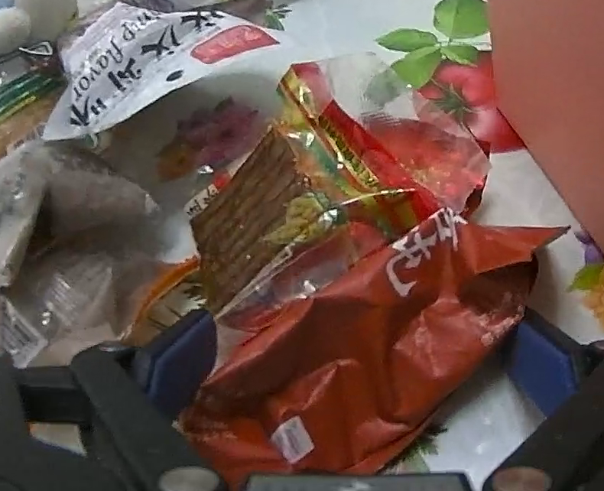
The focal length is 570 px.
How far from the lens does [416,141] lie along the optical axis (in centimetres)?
18.8

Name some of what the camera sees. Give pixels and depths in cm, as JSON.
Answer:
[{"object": "red packet", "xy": [379, 345], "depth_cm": 14.5}]

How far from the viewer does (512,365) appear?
137 millimetres

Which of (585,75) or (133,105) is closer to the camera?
(585,75)

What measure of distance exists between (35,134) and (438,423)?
0.233 metres

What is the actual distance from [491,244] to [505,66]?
85mm

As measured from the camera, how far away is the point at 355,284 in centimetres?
14.6

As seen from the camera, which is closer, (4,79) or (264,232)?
(264,232)

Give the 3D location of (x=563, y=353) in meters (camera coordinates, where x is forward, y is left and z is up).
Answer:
(0.104, -0.052, -0.023)

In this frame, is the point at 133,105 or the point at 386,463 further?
the point at 133,105

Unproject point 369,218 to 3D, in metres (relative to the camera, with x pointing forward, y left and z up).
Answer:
(0.170, -0.020, 0.008)

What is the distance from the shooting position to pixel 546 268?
17.0 cm

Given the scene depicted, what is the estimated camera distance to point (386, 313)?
145mm

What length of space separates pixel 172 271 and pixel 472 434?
112 mm

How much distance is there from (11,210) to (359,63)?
0.568 ft

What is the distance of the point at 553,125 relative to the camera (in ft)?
0.557

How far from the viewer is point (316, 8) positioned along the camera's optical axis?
304 millimetres

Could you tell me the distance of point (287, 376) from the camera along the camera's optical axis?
0.476ft
